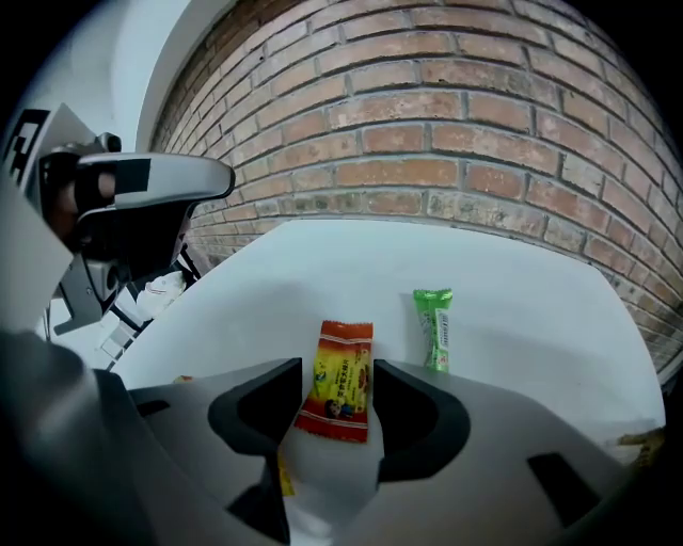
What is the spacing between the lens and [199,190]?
72mm

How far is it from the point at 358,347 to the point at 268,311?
10.8cm

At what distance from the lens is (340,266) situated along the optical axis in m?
0.219

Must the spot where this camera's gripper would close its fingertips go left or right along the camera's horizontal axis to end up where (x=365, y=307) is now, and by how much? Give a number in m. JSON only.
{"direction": "right", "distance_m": 0.033}

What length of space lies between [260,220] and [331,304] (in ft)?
1.537

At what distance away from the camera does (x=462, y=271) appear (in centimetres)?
17.5

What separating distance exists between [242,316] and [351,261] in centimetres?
15.5

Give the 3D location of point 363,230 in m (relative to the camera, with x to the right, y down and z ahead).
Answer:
(0.046, -0.099, 0.298)

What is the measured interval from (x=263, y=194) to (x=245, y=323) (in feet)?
1.364

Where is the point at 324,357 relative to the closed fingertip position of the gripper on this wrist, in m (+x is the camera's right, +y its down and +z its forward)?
(-0.004, 0.005, 0.011)

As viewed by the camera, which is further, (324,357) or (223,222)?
(223,222)

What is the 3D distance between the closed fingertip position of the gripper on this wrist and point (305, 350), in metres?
0.034

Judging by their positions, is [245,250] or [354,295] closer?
[354,295]

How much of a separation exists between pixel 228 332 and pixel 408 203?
1.153ft

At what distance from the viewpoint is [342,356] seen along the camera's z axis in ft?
0.383

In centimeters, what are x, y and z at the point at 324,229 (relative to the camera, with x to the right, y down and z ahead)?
(-3.0, -11.2, 33.0)

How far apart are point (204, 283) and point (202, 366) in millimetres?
180

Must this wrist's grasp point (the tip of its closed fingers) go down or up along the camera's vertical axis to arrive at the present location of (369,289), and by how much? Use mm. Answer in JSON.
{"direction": "up", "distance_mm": 45}

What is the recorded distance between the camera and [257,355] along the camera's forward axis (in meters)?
0.132

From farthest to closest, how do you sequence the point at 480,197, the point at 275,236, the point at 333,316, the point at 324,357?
1. the point at 275,236
2. the point at 480,197
3. the point at 333,316
4. the point at 324,357

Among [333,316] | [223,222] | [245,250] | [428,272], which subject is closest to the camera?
[333,316]

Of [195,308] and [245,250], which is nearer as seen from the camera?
[195,308]

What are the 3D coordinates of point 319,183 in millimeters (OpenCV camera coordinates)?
(-44, -224, 331)

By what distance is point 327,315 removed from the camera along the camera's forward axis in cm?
15.8

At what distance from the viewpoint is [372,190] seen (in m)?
0.294

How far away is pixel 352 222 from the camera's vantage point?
340 millimetres

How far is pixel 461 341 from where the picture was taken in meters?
0.113
